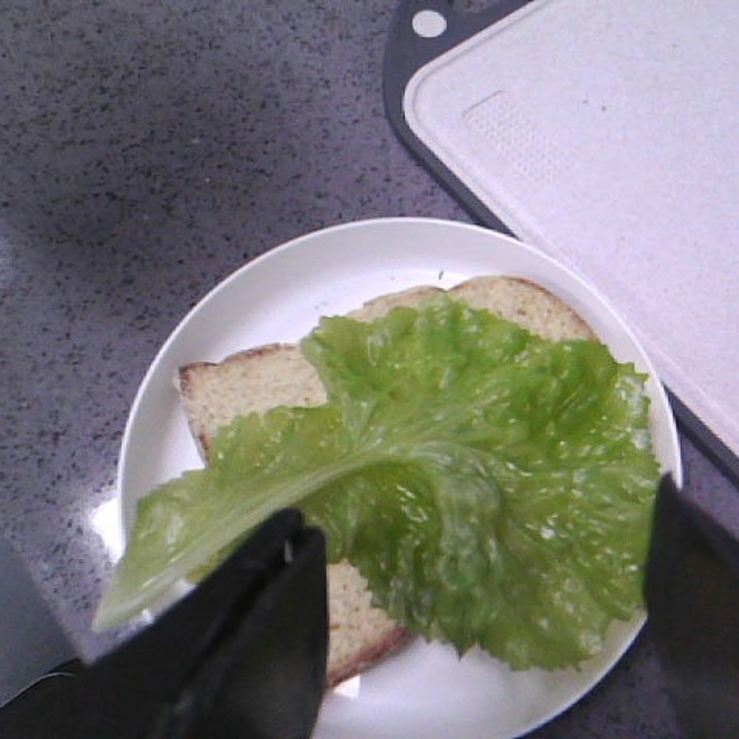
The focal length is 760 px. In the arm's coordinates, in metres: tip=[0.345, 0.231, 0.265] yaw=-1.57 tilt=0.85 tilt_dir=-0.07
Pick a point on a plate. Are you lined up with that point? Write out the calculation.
Plate: at (422, 693)
Spot straight below the gripper: (460, 646)
Offset right in the image ~ -0.010 m
Offset up in the image ~ -0.009 m
Image right, in the arm's axes = (cos(yaw), sin(yaw)) = (cos(-1.57), sin(-1.57)) = (0.001, -1.000)
Image up, in the arm's axes = (-sin(yaw), cos(yaw)) = (1.000, 0.001)
Move = offset right * image right + offset up * image up = -0.010 * (0.001, -1.000) + (-0.009) * (1.000, 0.001) = (-0.009, 0.010) m
New position = tip + move = (0.345, 0.231) + (-0.009, 0.010) = (0.336, 0.241) m
Length of the move = sqrt((-0.009)**2 + 0.010**2) = 0.013 m
Lined up (within 0.02 m)? 0.013 < 0.02, so yes
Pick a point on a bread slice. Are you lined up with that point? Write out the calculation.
Bread slice: at (262, 377)
Spot straight below the gripper: (460, 646)
Offset right in the image ~ -0.064 m
Offset up in the image ~ 0.086 m
Image right, in the arm's axes = (cos(yaw), sin(yaw)) = (cos(-1.57), sin(-1.57)) = (0.001, -1.000)
Image up, in the arm's axes = (-sin(yaw), cos(yaw)) = (1.000, 0.001)
Move = offset right * image right + offset up * image up = -0.064 * (0.001, -1.000) + 0.086 * (1.000, 0.001) = (0.086, 0.064) m
New position = tip + move = (0.345, 0.231) + (0.086, 0.064) = (0.431, 0.295) m
Length of the move = sqrt(0.086**2 + 0.064**2) = 0.107 m
Lined up (within 0.02 m)? 0.107 >= 0.02, so no
